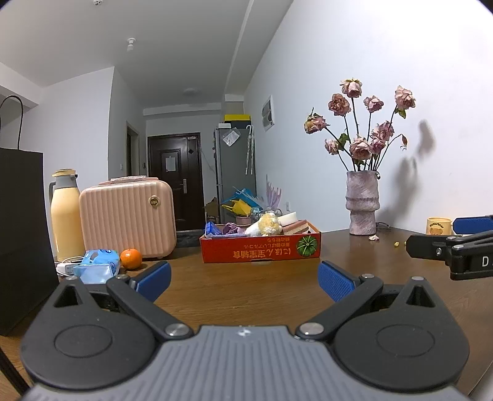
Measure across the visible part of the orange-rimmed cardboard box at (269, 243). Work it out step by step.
Real size ≈ 32.6 cm
Edges: (201, 249), (320, 239)
Size in the image = sqrt((320 - 201)^2 + (249 - 239)^2) = 119 px
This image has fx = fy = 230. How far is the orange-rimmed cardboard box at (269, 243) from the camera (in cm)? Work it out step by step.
Distance = focal length * real size / size in the image = 230 * 32.6 / 119 = 63.0 cm
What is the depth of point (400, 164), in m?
0.804
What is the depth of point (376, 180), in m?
0.759
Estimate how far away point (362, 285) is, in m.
0.085
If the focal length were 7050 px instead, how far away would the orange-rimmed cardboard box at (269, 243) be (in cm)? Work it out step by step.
Distance = focal length * real size / size in the image = 7050 * 32.6 / 119 = 1931.3 cm
